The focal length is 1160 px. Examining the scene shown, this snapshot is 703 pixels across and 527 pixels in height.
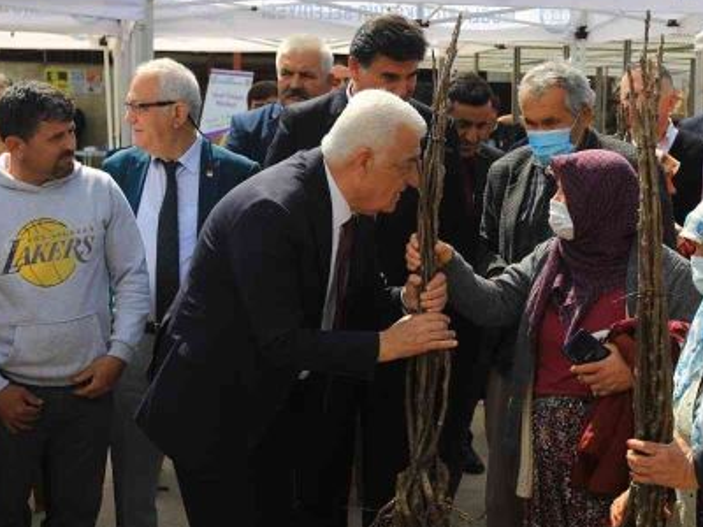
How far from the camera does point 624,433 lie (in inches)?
120

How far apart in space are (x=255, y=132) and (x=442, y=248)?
2.03m

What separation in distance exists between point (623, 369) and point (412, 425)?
69 cm

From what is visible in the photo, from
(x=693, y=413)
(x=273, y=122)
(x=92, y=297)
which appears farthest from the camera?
(x=273, y=122)

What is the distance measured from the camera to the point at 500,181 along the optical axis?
4.17 m

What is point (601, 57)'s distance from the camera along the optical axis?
17762 mm

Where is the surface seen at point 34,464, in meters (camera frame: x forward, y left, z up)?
(3.99, 1.07, -0.68)

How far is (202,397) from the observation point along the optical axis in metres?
3.33

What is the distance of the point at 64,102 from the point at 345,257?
113 centimetres

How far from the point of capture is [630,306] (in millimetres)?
3191

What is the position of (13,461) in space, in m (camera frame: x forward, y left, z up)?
(3.93, 1.12, -0.66)

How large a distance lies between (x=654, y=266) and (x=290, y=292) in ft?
3.29

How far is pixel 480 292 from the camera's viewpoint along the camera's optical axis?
354cm

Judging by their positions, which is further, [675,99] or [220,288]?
[675,99]

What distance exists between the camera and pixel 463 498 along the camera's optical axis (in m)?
5.90

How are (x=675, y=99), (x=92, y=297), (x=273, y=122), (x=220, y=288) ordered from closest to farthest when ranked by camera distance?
(x=220, y=288), (x=92, y=297), (x=273, y=122), (x=675, y=99)

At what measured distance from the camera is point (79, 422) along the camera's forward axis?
4.00 m

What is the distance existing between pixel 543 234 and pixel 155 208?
4.91ft

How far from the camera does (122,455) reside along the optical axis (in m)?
4.40

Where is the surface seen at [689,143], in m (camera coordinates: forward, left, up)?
(6.04, -1.78, 0.63)

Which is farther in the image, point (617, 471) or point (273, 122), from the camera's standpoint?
point (273, 122)

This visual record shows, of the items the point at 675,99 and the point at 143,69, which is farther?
the point at 675,99

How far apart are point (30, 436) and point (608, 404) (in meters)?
1.97
